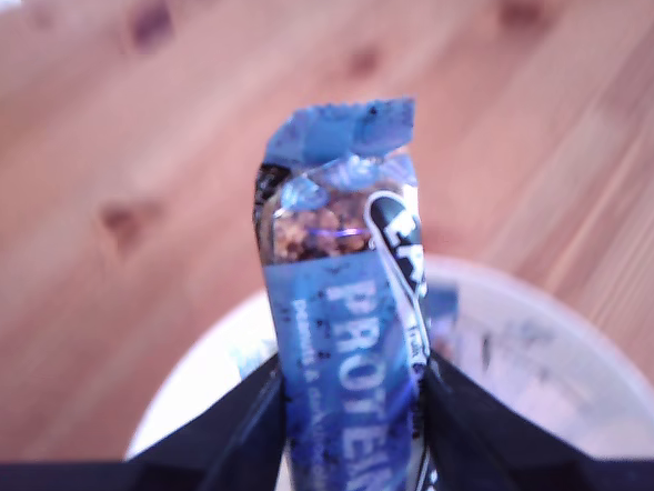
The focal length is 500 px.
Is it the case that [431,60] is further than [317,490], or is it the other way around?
[431,60]

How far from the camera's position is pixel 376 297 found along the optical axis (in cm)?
9.6

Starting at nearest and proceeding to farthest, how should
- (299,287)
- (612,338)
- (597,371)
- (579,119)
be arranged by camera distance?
(299,287), (597,371), (612,338), (579,119)

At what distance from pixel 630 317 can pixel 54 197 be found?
0.260 m

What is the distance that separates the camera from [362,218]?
0.097m

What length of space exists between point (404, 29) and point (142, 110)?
0.472 ft

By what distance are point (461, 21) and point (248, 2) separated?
11.8cm

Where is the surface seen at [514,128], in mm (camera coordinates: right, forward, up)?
(92, 246, 57)

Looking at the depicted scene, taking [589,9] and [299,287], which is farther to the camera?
[589,9]

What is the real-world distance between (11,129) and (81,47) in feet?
0.191

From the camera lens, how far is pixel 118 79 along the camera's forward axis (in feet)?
0.872

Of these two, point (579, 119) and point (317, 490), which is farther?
point (579, 119)

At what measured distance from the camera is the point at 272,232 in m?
0.102

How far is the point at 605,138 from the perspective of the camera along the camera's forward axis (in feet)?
0.794

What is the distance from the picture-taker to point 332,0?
0.930 ft

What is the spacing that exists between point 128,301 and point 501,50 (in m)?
0.223

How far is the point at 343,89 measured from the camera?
0.848 feet

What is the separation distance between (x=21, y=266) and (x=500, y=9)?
0.273 m

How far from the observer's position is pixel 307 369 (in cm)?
9.7

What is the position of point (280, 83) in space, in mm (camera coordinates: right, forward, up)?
(-24, 261, 83)

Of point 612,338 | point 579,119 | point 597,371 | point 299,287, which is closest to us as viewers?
point 299,287

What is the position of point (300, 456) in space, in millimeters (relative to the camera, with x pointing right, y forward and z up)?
(-5, 102, -43)

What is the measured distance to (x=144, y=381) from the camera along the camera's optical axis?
7.98 inches
